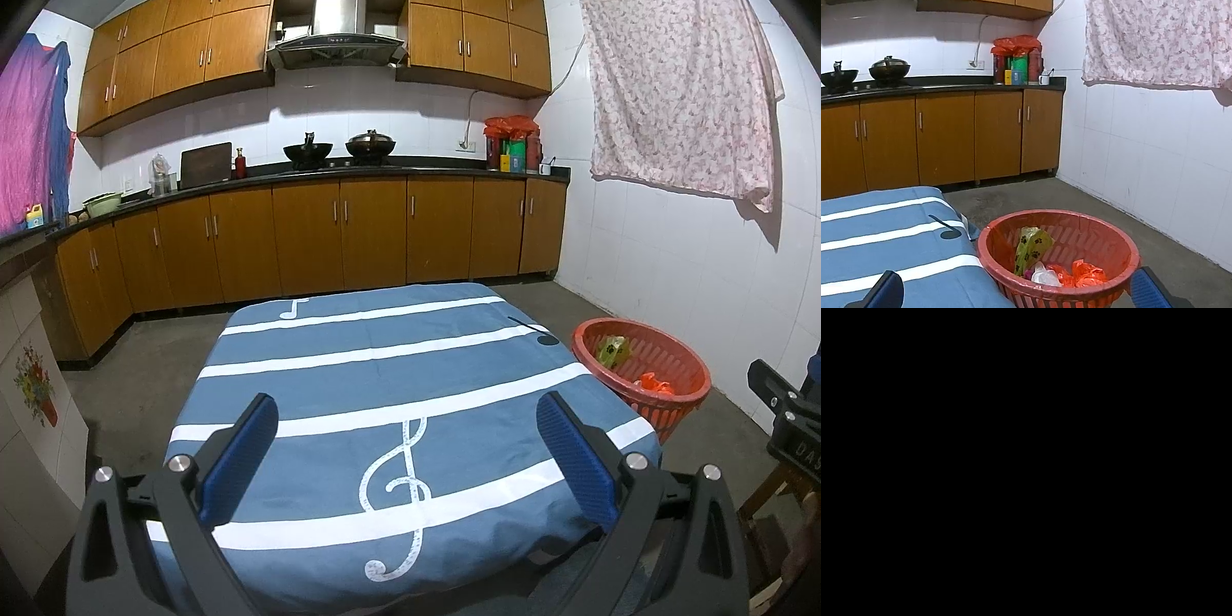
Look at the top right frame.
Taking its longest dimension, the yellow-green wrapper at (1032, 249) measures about 8.0 centimeters.
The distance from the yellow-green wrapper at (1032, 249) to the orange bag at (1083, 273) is 10.7 centimeters.
